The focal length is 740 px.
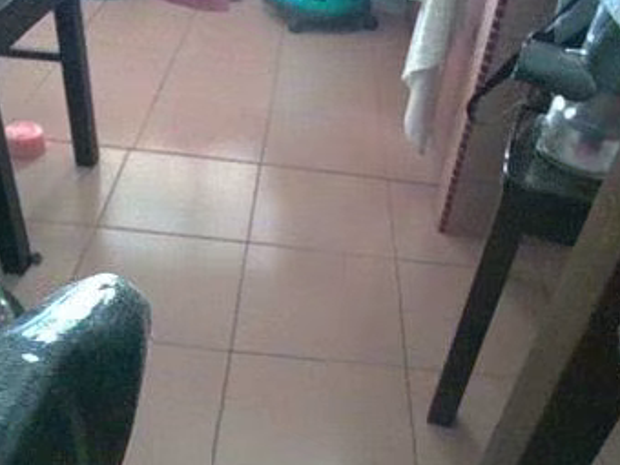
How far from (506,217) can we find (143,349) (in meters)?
0.799

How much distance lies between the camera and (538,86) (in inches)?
33.31

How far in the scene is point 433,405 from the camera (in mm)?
1037

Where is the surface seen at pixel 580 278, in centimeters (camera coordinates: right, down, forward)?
(19.2, 3.2, 51.9)

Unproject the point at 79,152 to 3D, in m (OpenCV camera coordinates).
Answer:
(-0.450, -0.156, 1.468)

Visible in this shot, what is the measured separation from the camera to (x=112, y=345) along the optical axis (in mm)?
86

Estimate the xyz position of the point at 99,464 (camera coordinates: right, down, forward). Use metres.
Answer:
(-0.024, 0.026, 0.083)

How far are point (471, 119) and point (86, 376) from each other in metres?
1.271

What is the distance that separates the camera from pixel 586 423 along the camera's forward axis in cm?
55.6

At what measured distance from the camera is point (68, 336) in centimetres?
7.8

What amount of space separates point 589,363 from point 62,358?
19.70 inches

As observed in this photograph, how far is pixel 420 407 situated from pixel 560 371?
557mm

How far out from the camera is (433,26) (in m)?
1.386

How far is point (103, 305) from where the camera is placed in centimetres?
8.7

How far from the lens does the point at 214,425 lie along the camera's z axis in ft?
3.327

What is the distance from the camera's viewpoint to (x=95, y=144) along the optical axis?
1484 millimetres
